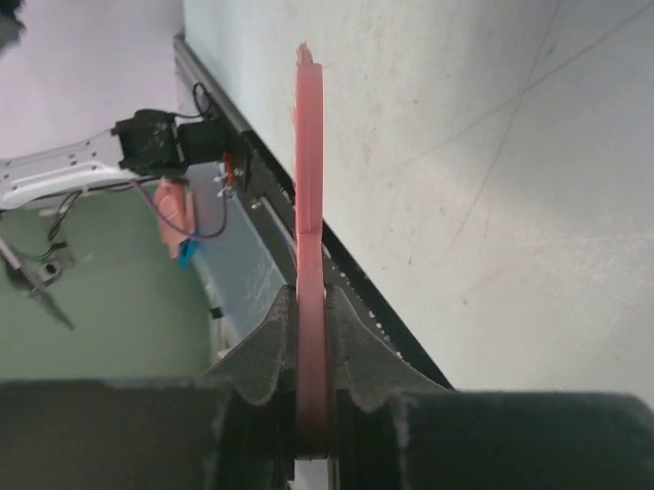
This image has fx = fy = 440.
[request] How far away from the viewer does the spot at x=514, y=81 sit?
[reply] 23.0cm
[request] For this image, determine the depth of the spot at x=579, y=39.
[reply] 19.7cm
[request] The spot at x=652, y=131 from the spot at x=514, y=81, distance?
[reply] 7.2cm
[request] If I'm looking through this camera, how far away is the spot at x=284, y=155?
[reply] 51.0cm
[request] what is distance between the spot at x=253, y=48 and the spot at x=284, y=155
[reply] 13.5cm
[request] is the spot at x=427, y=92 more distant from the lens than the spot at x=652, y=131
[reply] yep
